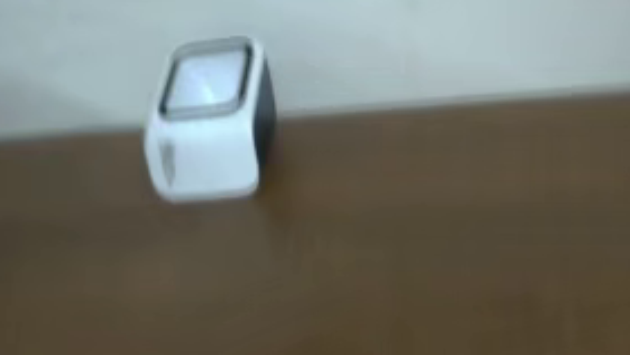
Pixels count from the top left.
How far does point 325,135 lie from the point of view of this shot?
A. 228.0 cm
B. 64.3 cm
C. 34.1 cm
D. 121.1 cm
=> B
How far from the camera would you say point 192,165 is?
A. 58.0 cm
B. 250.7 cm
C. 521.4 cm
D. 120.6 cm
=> A
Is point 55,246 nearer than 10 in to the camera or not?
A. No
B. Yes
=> A
